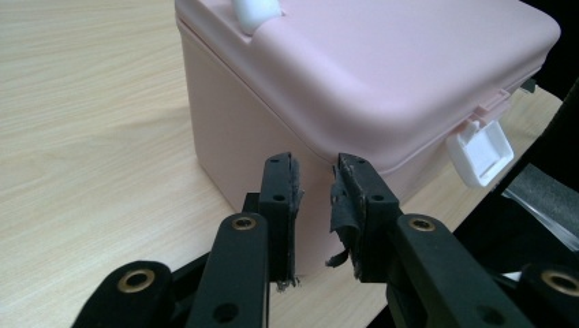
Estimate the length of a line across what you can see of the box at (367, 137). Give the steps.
True size ≈ 21.0 cm
Edge pixels: (194, 137), (503, 137)
Apparent size = 503 - 194 = 309 px
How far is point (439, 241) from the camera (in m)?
0.06
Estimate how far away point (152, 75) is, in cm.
32.9
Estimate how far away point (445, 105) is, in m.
0.13
